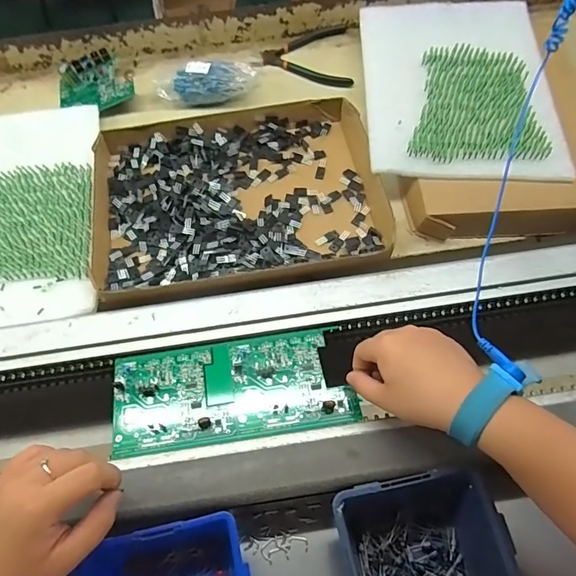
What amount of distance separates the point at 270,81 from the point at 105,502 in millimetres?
550

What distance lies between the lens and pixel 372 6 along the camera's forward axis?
0.64m

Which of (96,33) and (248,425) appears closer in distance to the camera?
(248,425)

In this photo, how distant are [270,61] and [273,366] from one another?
45.7cm

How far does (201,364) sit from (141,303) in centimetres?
9.2

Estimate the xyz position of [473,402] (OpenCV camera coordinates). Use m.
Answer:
(0.124, 0.078, 0.295)

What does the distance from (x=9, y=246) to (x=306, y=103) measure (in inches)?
15.24

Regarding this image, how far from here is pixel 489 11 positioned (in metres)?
0.61

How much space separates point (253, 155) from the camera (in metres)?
0.54

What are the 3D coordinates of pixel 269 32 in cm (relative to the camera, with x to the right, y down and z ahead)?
(-2.9, -37.1, 65.6)

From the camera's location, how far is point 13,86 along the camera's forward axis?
618 millimetres

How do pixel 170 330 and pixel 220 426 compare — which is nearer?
pixel 220 426

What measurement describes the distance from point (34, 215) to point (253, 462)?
37.6cm

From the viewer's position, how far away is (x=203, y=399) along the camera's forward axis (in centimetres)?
38.3

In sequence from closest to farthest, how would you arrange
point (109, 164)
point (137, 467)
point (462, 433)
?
point (462, 433)
point (137, 467)
point (109, 164)

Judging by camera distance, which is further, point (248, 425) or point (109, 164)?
point (109, 164)

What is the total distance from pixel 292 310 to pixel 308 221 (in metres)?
0.12

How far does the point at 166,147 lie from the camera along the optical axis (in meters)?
0.53

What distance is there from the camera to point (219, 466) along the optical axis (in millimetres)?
343

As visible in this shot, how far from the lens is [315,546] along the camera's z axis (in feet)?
1.19

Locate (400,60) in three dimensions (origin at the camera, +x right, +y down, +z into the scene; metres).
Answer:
(0.138, -0.282, 0.568)

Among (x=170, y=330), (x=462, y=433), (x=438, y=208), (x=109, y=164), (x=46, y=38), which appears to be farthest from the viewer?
(x=46, y=38)

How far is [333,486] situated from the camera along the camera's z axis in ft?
1.10
